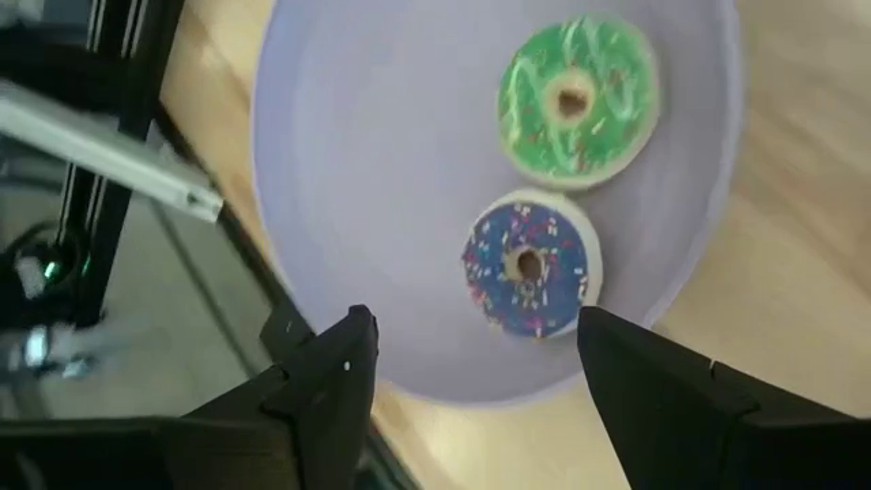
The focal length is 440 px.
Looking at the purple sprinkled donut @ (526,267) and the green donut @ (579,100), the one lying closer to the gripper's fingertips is the purple sprinkled donut.
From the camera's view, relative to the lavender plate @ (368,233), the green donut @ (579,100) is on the right.
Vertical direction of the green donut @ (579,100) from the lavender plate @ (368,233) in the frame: up
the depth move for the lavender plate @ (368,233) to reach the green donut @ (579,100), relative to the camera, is closer
